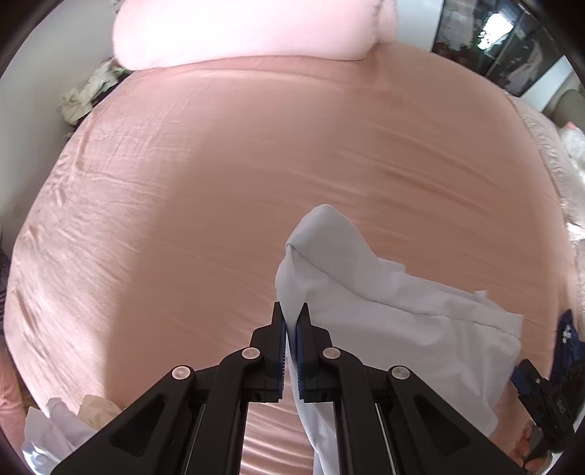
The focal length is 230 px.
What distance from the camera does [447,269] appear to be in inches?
8.43

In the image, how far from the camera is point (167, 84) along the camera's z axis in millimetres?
373

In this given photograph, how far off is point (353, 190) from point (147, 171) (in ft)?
0.976

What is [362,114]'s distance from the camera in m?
0.300

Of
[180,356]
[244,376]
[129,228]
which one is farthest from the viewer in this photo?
[129,228]

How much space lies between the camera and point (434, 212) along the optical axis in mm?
239

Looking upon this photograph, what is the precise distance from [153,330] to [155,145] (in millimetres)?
292

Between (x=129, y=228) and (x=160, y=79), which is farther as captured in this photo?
(x=160, y=79)

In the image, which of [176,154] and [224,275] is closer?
[224,275]

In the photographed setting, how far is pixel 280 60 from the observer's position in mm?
377

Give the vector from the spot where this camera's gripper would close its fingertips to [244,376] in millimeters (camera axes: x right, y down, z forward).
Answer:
(-15, 8, -65)

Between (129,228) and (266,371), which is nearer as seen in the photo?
(266,371)

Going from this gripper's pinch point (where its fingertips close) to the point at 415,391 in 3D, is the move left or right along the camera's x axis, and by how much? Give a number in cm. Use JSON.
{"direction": "right", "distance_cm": 4.1}

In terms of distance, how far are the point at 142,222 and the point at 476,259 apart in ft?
1.435

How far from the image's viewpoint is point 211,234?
0.244 meters

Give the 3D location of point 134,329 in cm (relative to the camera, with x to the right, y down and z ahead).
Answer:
(-17.6, 9.0, 19.9)

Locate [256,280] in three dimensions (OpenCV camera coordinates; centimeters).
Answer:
(-3.4, 3.1, 22.4)

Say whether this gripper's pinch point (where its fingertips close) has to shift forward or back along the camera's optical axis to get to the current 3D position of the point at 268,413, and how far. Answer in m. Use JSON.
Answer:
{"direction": "forward", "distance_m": 0.045}

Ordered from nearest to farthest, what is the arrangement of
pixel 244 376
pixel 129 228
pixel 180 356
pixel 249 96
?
pixel 244 376
pixel 180 356
pixel 129 228
pixel 249 96

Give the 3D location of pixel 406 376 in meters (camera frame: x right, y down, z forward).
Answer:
(0.040, 0.044, 0.061)

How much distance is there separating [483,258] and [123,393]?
48.4 centimetres

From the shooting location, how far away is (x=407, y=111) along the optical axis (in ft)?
1.006

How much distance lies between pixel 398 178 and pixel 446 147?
0.471 feet

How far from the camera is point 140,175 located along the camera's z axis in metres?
0.273

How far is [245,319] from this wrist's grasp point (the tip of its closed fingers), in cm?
9.8

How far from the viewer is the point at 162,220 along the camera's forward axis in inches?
9.90

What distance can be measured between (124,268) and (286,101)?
34.7 centimetres
